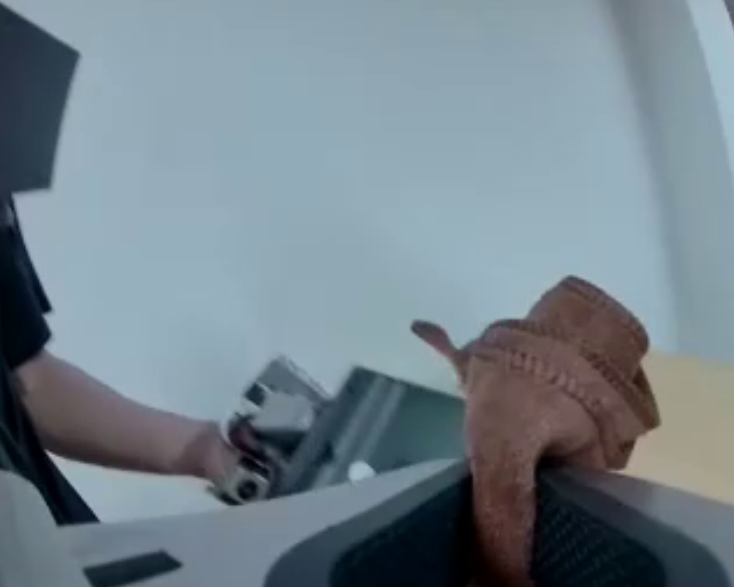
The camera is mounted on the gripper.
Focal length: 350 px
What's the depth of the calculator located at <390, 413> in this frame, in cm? 18.5 centimeters
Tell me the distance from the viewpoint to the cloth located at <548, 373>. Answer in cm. 8.4 centimeters
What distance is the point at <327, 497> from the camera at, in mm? 84 millimeters
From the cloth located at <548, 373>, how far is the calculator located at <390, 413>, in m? 0.115 meters
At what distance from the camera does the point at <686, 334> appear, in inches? 39.3 inches
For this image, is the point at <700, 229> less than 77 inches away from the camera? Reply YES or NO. YES
